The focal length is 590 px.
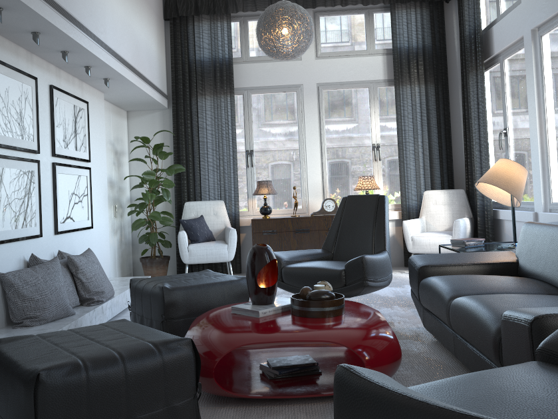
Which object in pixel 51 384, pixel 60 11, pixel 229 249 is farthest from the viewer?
pixel 229 249

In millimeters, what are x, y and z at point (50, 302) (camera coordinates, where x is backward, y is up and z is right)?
(-3498, -554, -1364)

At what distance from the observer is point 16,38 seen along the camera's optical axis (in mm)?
3546

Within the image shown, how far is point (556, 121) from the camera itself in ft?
15.1

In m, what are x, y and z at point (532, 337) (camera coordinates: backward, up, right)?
(-1.88, -0.39, 0.78)

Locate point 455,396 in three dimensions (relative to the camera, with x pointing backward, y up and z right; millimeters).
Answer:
(-1383, -422, 400)

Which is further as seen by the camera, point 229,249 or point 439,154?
point 439,154

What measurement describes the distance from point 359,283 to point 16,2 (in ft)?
8.20

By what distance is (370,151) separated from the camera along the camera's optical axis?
261 inches

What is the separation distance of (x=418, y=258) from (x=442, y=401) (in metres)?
2.33

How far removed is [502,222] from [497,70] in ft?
4.83

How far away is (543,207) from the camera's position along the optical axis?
482 centimetres

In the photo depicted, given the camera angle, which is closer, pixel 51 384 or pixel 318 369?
pixel 51 384

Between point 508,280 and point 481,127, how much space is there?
3117 mm

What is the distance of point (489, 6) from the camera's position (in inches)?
230

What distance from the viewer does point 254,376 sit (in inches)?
109

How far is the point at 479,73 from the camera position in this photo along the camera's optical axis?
5.79 meters

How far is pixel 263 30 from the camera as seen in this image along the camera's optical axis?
493cm

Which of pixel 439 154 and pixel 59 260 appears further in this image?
pixel 439 154

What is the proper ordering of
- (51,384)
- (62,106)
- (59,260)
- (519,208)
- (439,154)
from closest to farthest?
(51,384), (59,260), (62,106), (519,208), (439,154)

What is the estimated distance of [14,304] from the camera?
11.1ft

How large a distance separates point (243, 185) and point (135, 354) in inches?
190

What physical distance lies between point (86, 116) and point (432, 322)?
10.8 ft
